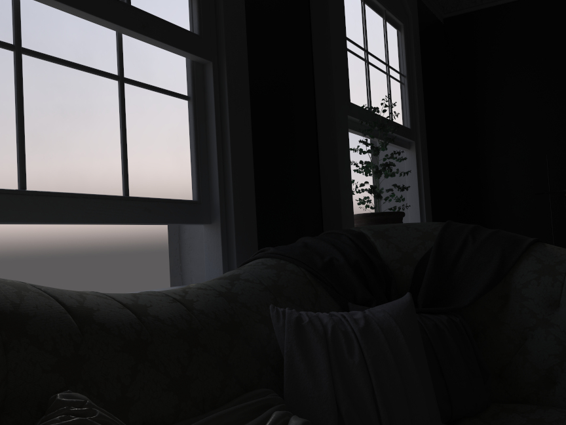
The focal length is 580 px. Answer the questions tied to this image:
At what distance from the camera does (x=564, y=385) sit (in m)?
2.08

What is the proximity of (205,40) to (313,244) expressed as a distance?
1038 millimetres

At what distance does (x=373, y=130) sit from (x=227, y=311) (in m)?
2.59

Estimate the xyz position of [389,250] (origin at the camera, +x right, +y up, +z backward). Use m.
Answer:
(0.43, -0.15, -2.31)

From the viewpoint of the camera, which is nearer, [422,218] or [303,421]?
[303,421]

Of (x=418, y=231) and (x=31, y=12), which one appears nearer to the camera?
(x=31, y=12)

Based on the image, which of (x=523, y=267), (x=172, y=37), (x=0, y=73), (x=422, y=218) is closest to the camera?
(x=0, y=73)

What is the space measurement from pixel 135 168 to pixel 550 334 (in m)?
1.68

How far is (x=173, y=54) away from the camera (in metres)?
2.51

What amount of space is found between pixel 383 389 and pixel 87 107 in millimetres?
1389

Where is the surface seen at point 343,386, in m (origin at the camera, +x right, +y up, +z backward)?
(0.17, -0.48, -1.58)

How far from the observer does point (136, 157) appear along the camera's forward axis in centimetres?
227

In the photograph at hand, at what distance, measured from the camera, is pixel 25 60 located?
1.89m

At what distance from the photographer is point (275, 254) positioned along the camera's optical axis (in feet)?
7.06

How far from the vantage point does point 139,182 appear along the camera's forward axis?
2274 millimetres

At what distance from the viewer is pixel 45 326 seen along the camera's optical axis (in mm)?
1131

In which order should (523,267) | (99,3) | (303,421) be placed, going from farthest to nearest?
(523,267), (99,3), (303,421)

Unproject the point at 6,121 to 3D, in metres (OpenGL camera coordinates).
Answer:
(-0.85, 0.28, -1.81)

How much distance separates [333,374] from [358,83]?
2.84 meters

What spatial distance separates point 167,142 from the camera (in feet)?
7.95

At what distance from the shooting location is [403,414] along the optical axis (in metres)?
1.60

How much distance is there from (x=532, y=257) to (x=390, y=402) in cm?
101

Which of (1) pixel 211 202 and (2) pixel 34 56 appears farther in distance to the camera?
(1) pixel 211 202
